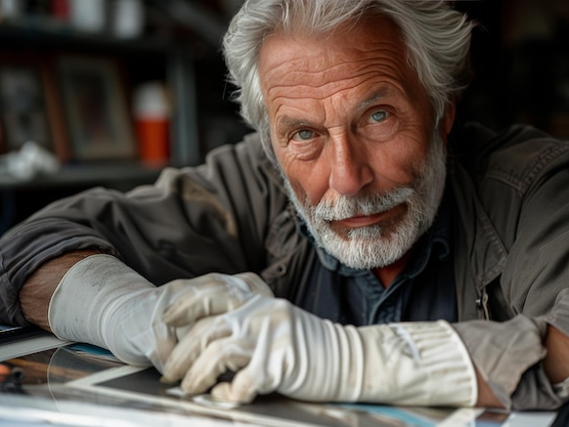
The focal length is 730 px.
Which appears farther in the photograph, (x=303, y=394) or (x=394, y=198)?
(x=394, y=198)

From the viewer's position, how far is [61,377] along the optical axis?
98 centimetres

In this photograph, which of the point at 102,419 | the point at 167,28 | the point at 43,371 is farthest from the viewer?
the point at 167,28

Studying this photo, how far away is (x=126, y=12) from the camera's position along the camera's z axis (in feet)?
11.5

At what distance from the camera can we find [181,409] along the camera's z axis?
2.83ft

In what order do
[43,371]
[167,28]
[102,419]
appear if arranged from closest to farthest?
1. [102,419]
2. [43,371]
3. [167,28]

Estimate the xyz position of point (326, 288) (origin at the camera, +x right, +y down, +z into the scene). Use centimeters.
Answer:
(9, 15, 151)

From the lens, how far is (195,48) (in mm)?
3993

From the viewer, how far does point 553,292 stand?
3.61ft

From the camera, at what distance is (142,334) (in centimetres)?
97

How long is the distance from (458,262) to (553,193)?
220 millimetres

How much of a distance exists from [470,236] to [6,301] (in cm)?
85

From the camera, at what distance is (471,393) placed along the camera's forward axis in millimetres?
890

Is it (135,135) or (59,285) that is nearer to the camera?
(59,285)

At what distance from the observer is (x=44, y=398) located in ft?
2.92

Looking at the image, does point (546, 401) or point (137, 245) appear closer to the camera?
point (546, 401)

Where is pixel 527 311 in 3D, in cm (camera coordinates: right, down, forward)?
(37, 15, 113)

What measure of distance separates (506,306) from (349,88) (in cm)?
48

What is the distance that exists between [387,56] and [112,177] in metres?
2.31

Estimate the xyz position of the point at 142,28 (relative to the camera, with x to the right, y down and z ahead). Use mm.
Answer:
(-698, -913, 3606)

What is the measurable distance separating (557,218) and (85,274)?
2.54 feet

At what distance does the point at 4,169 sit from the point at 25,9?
0.67m

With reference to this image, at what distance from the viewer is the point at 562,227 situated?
1207mm
